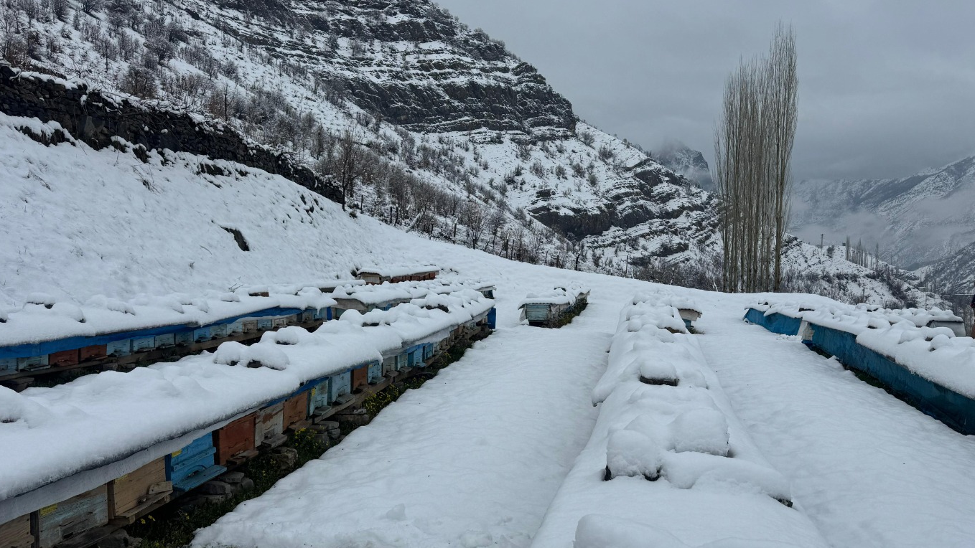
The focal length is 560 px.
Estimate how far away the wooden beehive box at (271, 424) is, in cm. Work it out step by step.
Opposite edges: (282, 402), (255, 446)
Real span ≈ 41.2 cm
Span in pixels = √((282 - 255)² + (446 - 402)²) = 52 px
Depth = focal length × real span / span in pixels = 560 × 41.2 / 52 = 443.7 cm
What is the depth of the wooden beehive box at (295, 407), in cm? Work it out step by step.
Opposite edges: (307, 391), (284, 427)
Real span ≈ 36.9 cm
Span in pixels = √((307 - 284)² + (427 - 391)²) = 43 px
Depth = focal length × real span / span in pixels = 560 × 36.9 / 43 = 480.6 cm
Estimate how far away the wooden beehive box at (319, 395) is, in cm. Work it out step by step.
Opposite edges: (319, 382), (321, 414)
Real span ≈ 30.0 cm
Span in pixels = √((321 - 319)² + (414 - 382)²) = 32 px
Depth = focal length × real span / span in pixels = 560 × 30.0 / 32 = 525.0 cm
